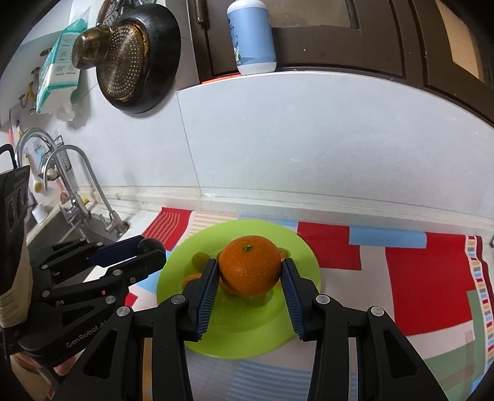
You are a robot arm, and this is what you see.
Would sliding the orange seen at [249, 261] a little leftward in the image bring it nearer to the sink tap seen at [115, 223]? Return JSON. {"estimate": "yes"}
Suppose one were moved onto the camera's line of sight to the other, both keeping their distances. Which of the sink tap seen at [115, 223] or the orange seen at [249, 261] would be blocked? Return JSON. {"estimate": "the sink tap"}
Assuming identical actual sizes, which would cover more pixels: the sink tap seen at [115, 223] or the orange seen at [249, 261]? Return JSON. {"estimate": "the orange"}
